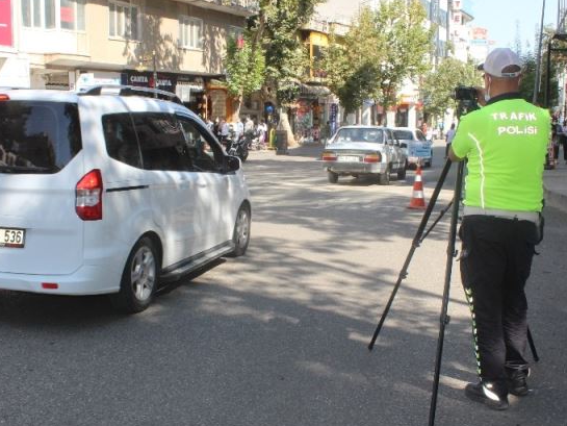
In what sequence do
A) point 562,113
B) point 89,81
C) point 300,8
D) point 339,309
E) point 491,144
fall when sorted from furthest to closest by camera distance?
point 562,113, point 300,8, point 89,81, point 339,309, point 491,144

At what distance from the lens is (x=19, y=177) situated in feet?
18.4

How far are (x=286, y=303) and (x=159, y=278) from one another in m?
1.19

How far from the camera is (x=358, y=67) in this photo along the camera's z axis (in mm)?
47389

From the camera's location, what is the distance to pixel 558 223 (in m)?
12.7

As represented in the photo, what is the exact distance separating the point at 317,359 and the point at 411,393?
82cm

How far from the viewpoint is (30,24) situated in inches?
1085

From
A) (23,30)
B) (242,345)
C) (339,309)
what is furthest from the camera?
(23,30)

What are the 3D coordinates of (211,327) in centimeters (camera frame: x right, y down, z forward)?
(-58, 93, 587)

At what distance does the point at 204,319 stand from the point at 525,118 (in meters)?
3.21

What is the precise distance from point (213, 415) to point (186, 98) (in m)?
32.5

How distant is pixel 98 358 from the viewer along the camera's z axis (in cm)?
508

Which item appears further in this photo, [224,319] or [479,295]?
[224,319]

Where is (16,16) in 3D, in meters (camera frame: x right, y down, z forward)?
(-9.59, -7.05, 25.60)

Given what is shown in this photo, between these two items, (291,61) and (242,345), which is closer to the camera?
(242,345)

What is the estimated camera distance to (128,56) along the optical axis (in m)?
32.2

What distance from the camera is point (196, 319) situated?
6107 mm

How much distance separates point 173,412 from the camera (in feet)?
13.6

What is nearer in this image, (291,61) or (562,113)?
(291,61)

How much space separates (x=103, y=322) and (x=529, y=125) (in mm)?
3718

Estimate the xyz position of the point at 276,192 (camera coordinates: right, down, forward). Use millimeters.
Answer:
(-170, -483, 16681)

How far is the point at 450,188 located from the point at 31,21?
59.1 feet

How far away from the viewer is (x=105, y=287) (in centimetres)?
570
